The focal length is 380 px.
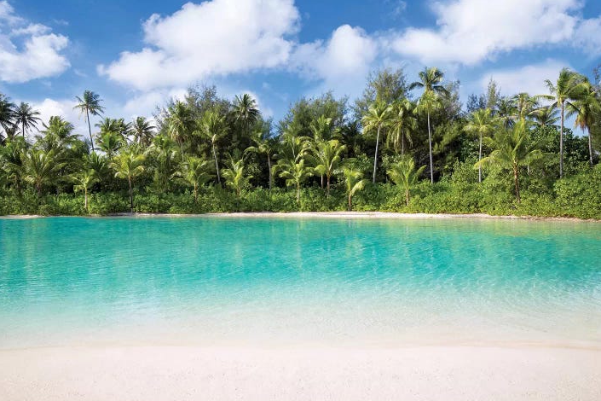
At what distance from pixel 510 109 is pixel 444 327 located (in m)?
37.9

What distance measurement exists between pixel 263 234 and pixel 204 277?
9.29 metres

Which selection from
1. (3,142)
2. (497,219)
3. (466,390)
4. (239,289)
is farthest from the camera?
(3,142)

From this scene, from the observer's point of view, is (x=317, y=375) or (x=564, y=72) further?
(x=564, y=72)

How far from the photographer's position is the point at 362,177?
1358 inches

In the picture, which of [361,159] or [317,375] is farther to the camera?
[361,159]

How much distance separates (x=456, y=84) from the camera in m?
41.3

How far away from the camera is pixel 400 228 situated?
20.2m

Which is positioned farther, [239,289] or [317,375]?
[239,289]

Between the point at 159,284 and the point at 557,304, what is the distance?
26.4ft

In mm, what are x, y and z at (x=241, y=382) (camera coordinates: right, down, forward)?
(-617, 1910, 3972)

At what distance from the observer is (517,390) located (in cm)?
372

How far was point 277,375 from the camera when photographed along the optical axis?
4140 mm

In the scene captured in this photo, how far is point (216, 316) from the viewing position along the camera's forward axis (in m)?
6.39

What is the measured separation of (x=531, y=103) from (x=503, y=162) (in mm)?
13330

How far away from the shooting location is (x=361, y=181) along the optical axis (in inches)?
1185

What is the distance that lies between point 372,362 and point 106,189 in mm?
35529

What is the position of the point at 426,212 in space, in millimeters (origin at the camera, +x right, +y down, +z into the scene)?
(9535, 865, 28421)

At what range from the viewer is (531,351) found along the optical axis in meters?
4.66

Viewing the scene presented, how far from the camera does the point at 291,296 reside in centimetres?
750

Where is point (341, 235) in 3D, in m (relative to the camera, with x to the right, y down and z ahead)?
(1.89, 1.63, 17.42)

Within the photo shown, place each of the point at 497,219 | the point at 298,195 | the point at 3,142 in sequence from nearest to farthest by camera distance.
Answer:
the point at 497,219 → the point at 298,195 → the point at 3,142

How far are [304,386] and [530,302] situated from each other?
205 inches
